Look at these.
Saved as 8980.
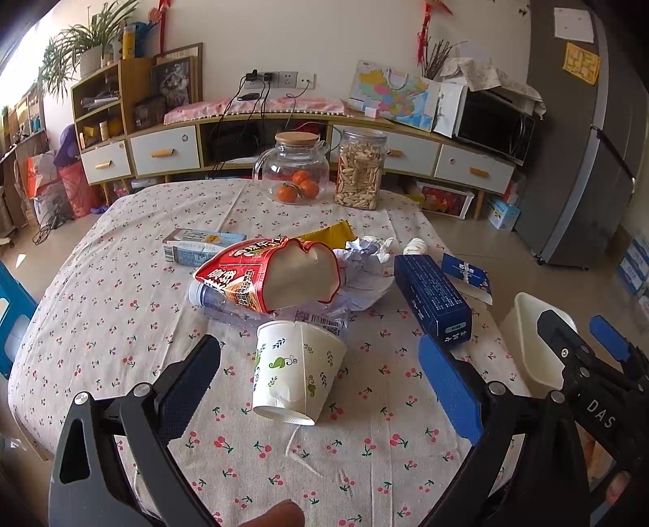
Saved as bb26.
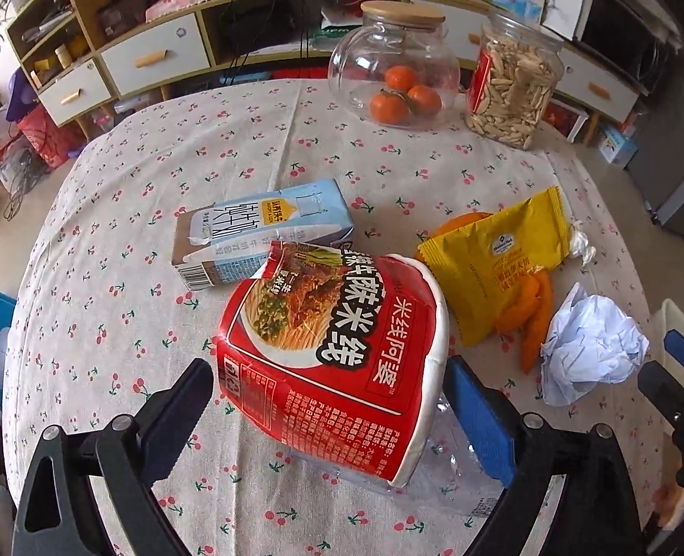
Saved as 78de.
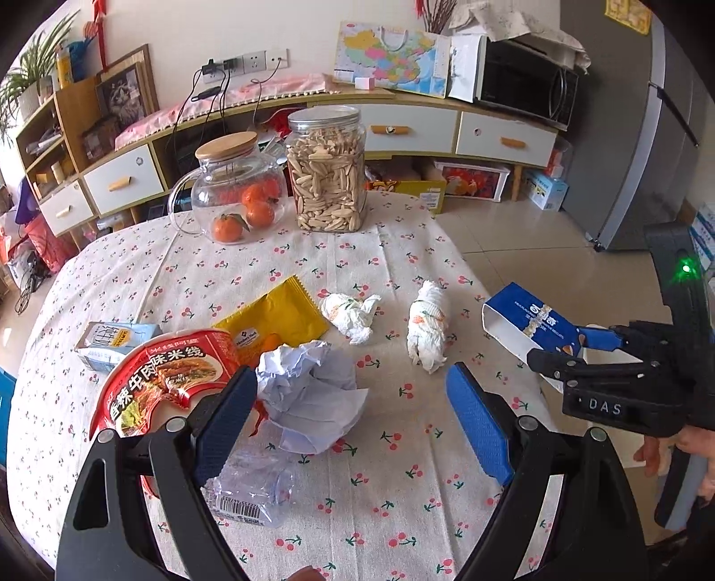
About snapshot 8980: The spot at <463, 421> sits 2.5 inches from the camera.
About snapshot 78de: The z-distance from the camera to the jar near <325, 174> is 11.6 inches.
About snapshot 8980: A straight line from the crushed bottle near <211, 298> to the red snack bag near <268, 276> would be 3.5 inches long.
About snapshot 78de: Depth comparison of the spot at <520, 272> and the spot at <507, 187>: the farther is the spot at <507, 187>.
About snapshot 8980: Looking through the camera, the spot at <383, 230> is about 16.8 inches away.
